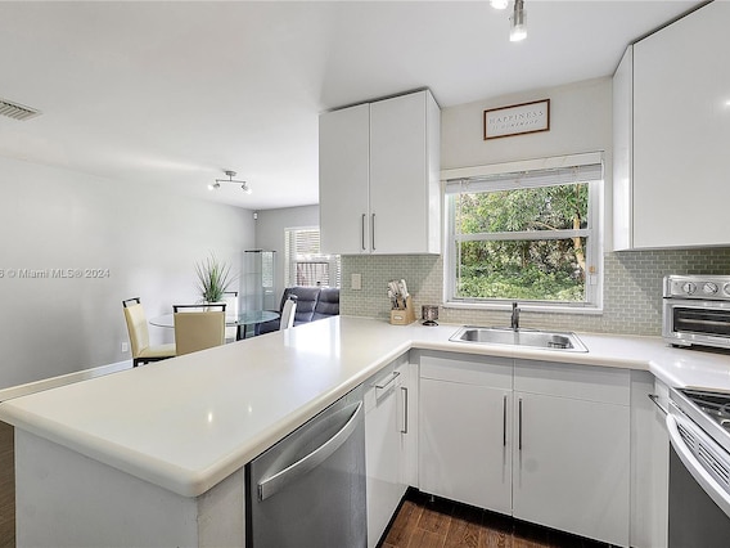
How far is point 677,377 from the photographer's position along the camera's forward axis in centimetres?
126

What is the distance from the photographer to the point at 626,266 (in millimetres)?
1982

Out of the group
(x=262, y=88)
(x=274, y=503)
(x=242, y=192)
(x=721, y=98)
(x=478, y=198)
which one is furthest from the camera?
(x=242, y=192)

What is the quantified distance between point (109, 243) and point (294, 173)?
2413mm

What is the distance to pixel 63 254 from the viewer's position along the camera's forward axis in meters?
3.70

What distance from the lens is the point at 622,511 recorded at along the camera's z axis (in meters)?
1.53

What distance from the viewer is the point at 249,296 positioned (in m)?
6.10

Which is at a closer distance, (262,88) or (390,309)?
(262,88)

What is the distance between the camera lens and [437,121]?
2322mm

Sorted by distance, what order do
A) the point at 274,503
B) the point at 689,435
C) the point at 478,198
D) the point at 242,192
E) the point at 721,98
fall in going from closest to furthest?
1. the point at 274,503
2. the point at 689,435
3. the point at 721,98
4. the point at 478,198
5. the point at 242,192

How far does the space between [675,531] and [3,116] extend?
4.22m

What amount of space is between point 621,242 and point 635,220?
178 mm

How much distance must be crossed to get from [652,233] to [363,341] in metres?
1.42

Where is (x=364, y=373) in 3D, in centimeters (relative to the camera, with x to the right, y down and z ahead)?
(0, 37, 130)

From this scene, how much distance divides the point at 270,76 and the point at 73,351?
12.6ft

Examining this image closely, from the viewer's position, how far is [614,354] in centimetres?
157

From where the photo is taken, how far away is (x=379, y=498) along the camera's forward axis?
5.01ft

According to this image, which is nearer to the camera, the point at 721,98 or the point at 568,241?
the point at 721,98

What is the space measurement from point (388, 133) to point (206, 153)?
6.34 ft

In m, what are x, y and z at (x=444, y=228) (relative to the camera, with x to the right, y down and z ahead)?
(0.54, -0.31, 2.43)

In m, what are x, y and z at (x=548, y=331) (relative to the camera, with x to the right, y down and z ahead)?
(1.08, 0.34, 2.11)

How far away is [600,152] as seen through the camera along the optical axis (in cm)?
203

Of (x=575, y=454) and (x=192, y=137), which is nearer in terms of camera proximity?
(x=575, y=454)
